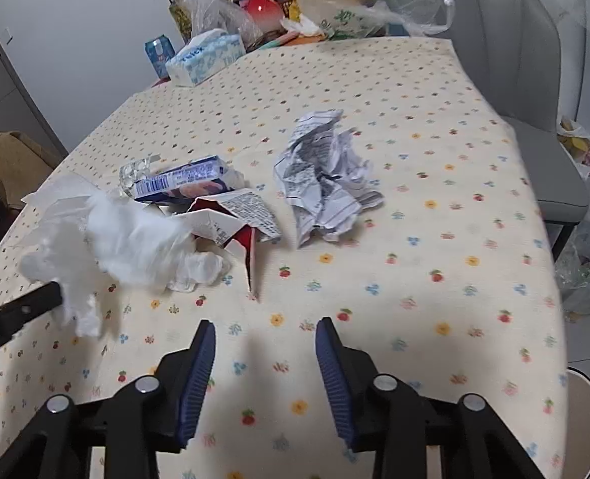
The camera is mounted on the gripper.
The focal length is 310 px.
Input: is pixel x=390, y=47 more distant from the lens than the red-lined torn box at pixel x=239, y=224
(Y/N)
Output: Y.
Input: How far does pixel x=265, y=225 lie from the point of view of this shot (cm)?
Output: 18.0
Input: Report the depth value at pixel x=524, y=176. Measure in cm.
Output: 19.4
